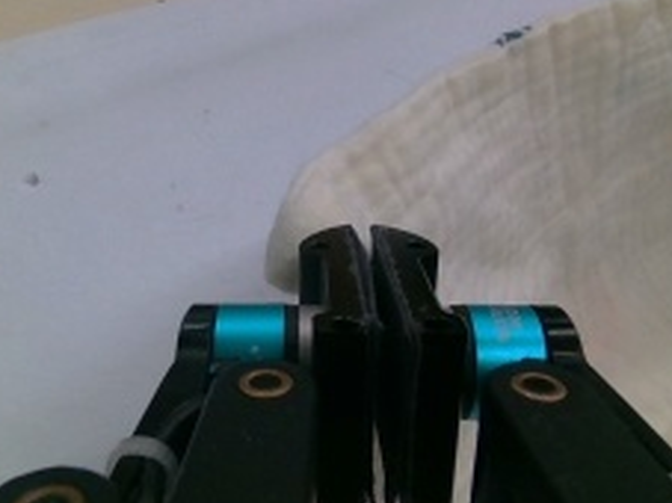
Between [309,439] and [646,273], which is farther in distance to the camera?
[646,273]

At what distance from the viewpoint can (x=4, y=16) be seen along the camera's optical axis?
31.4cm

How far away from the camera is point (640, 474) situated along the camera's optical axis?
6.0cm

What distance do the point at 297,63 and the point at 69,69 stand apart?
113mm

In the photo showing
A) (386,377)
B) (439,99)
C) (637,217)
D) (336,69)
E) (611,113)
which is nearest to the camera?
(386,377)

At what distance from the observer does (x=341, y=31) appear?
364mm

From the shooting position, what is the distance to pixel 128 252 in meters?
0.234

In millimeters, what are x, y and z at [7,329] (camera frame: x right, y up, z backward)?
(-108, -26, -204)

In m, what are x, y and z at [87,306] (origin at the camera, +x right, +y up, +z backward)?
(-0.086, -0.019, -0.216)

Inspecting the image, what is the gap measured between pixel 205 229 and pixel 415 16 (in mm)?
218

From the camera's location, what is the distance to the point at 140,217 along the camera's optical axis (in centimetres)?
24.7

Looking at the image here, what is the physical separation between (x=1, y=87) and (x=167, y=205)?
0.102 m

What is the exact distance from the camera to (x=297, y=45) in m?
0.345

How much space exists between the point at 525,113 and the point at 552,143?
0.017 metres

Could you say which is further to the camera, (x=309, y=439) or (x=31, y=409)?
(x=31, y=409)

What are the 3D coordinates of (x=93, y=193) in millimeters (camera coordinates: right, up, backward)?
(-96, 23, -249)

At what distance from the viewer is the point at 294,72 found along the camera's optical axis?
329mm

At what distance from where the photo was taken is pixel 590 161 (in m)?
0.224

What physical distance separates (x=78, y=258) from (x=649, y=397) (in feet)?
0.700

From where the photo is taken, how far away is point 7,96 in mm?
275

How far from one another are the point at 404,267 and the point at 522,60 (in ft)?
0.414

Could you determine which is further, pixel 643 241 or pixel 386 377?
pixel 643 241

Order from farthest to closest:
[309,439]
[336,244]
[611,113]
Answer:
[611,113] → [336,244] → [309,439]
